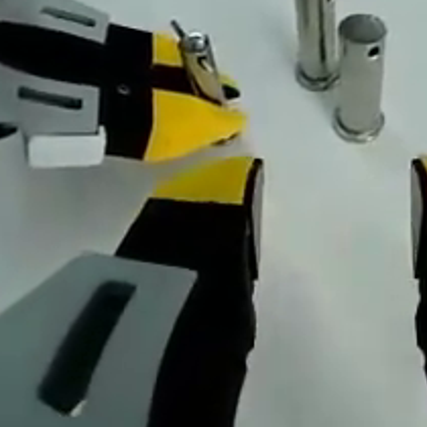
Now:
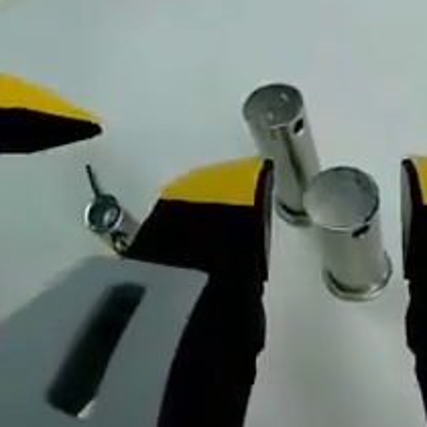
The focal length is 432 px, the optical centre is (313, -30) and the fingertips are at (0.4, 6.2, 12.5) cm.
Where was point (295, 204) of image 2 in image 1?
[315, 73]
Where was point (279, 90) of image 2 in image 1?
out of view
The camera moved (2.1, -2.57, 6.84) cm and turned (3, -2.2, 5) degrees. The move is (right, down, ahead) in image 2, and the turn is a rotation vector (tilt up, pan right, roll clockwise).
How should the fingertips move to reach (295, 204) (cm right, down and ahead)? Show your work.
Match in image 1: (315, 73)
Lens distortion: too large to triangulate
Depth ≈ 15.0 cm
Right of the camera ≈ -0.7 cm
Down from the camera ≈ 9.1 cm
From the fingertips = (right, down, depth) - fingertips = (-0.7, 9.1, 15.0) - (0.4, 6.2, 12.5) = (-1.1, 2.9, 2.5) cm
Between the fingers? no
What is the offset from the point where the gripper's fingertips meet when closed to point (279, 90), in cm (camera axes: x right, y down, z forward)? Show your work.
Match in image 1: out of view, so can't triangulate
Depth ≈ 13.4 cm
Right of the camera = (x - centre x) × depth / focal length = (279 - 313) × 13.4 / 432 = -1.1 cm
Down from the camera = (y - centre y) × depth / focal length = (90 - (-30)) × 13.4 / 432 = 3.7 cm
From the fingertips = (right, down, depth) - fingertips = (-1.1, 3.7, 13.4) - (0.4, 6.2, 12.5) = (-1.5, -2.5, 0.9) cm
Between the fingers? no
